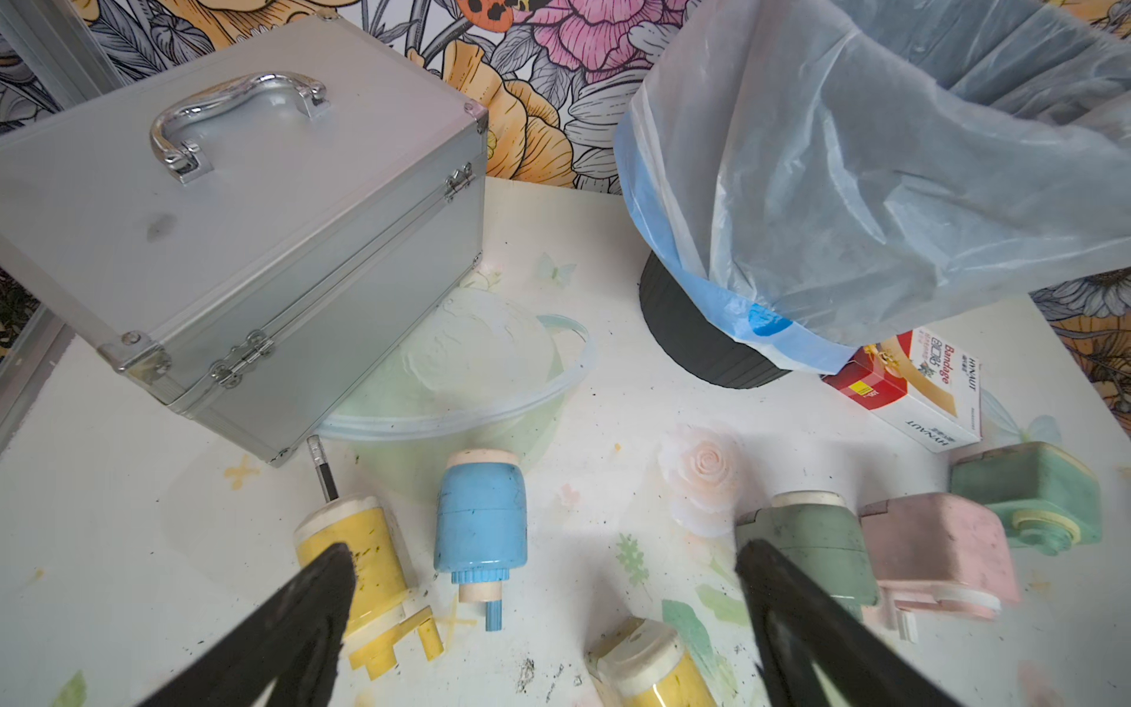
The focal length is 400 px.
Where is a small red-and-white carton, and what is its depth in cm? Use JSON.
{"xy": [913, 379], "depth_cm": 40.3}
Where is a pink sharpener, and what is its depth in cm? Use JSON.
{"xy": [936, 543], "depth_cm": 29.7}
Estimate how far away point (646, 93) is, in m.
0.293
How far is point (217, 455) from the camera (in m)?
0.298
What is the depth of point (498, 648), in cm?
27.5
